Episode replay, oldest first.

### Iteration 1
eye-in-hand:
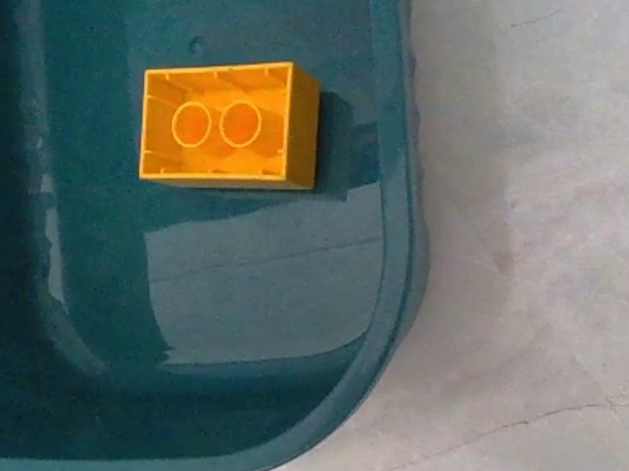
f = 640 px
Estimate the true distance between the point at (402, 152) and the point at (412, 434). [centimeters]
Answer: 9.8 cm
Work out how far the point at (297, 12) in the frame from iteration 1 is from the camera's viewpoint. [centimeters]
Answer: 20.0 cm

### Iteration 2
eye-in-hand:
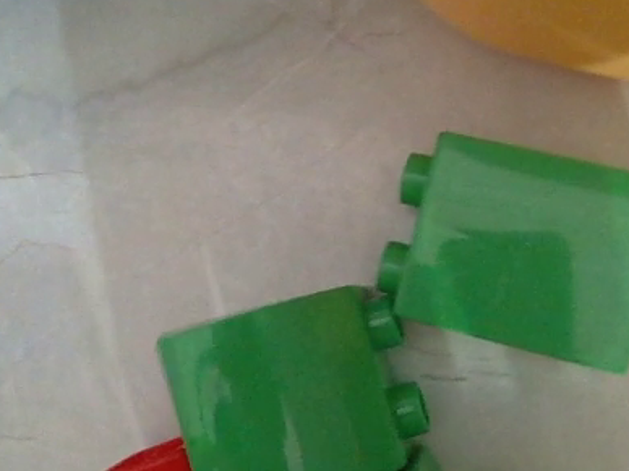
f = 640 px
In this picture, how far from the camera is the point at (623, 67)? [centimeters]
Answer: 9.7 cm
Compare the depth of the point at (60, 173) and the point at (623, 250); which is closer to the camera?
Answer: The point at (623, 250)

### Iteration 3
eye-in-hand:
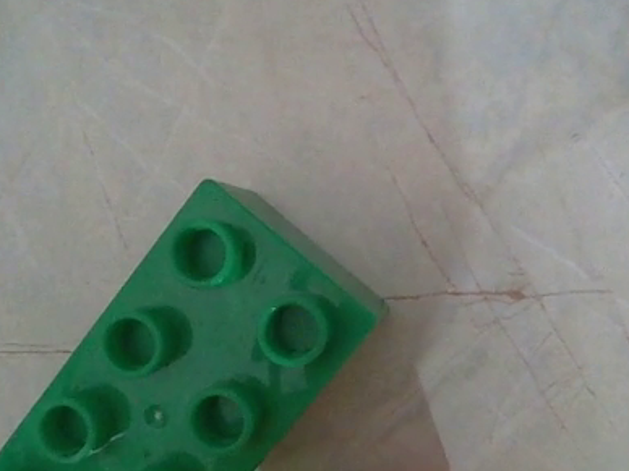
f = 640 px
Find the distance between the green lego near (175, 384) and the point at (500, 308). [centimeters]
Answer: 5.1 cm
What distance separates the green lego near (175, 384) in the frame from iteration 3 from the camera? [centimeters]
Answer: 8.9 cm
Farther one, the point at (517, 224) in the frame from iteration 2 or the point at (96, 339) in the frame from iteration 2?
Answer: The point at (96, 339) in the frame from iteration 2

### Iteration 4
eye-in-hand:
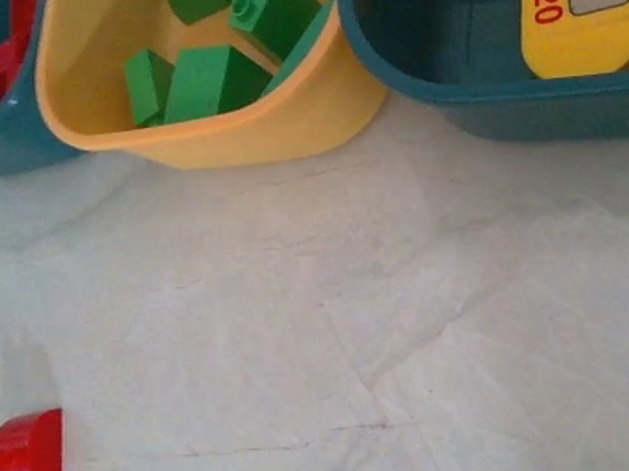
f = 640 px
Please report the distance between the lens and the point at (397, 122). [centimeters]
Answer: 27.4 cm
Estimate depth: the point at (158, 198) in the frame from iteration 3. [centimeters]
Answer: 11.2 cm
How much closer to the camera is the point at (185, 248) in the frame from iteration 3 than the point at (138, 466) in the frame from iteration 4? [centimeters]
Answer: 21.4 cm
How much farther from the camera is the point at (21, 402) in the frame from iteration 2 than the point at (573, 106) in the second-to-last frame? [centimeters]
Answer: 3.8 cm
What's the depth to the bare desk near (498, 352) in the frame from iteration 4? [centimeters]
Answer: 22.7 cm
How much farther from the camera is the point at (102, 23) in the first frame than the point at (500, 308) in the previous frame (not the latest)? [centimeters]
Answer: 13.1 cm
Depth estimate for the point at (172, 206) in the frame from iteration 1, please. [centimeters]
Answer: 21.4 cm
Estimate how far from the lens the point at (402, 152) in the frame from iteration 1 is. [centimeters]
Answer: 11.4 cm
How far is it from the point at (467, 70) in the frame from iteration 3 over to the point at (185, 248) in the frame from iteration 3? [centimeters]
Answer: 5.2 cm
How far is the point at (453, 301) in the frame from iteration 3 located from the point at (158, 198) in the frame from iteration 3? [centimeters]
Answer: 5.3 cm
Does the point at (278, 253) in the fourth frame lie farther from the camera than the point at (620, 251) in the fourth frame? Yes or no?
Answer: Yes
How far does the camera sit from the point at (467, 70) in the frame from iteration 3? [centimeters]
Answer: 10.2 cm
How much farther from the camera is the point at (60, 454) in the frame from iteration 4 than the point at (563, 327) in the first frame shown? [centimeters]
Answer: 16.7 cm
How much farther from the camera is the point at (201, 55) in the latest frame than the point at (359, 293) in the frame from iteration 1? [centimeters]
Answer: 10.9 cm
